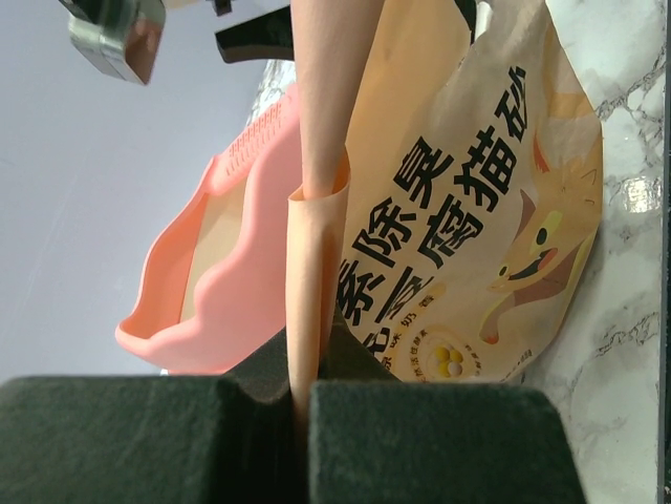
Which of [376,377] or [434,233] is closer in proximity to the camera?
[376,377]

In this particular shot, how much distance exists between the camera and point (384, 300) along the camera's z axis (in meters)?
0.157

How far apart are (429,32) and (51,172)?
69.5 centimetres

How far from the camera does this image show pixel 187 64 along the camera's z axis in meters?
0.797

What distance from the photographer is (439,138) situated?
0.159 m

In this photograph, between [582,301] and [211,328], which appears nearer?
[582,301]

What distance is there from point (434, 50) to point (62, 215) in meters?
0.690

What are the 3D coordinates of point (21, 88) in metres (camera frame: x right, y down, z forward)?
(-0.486, -0.258, 0.624)

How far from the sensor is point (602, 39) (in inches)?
13.04

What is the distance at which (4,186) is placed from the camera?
0.605 metres

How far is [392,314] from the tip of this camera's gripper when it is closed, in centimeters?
3.1

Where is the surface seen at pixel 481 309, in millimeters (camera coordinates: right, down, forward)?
(72, 26, 204)

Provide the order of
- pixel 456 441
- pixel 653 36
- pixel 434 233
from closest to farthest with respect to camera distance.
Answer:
pixel 456 441 < pixel 434 233 < pixel 653 36

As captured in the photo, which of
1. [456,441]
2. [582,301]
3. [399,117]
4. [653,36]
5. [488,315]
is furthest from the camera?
[653,36]

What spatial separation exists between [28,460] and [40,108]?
0.794m

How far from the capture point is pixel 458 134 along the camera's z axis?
0.541 feet

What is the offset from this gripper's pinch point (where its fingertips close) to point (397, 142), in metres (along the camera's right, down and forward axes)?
(0.028, -0.060, -0.003)

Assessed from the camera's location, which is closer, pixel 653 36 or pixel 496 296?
pixel 496 296

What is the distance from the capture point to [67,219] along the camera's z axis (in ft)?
2.148

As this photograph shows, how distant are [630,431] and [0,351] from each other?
2.476 feet

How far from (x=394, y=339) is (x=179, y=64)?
810 millimetres

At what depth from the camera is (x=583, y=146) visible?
23.2 centimetres

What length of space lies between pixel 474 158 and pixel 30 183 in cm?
70.2

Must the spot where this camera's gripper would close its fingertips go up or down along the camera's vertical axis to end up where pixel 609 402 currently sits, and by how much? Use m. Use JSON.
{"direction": "down", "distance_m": 0.069}

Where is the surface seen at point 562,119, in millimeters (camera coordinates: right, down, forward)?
(122, -75, 221)

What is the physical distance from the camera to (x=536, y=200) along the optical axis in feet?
0.704

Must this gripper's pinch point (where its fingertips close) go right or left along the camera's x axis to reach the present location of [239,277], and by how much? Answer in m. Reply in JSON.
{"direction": "left", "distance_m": 0.072}
